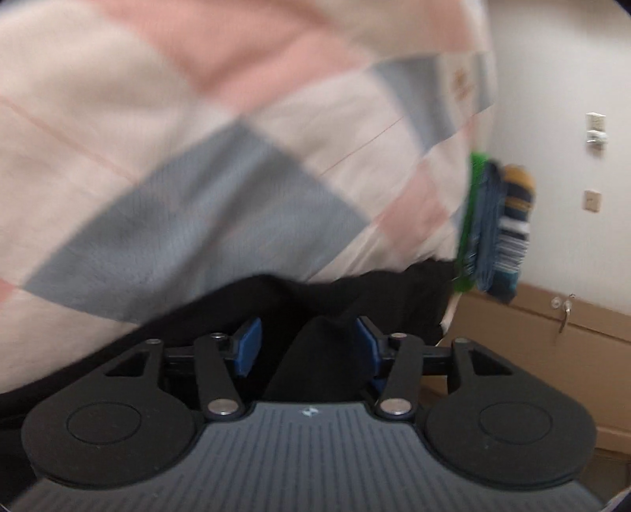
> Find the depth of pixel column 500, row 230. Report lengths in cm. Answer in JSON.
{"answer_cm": 45.0}
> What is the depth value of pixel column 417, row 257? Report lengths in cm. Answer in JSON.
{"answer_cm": 33.5}
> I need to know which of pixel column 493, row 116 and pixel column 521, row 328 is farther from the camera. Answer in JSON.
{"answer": "pixel column 521, row 328"}
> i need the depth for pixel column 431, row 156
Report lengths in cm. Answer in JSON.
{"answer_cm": 31.6}
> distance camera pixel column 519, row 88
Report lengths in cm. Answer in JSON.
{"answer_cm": 104.1}
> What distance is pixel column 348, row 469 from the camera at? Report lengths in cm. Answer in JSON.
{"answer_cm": 4.1}
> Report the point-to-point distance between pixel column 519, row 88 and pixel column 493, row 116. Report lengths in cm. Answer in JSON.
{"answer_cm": 97.0}
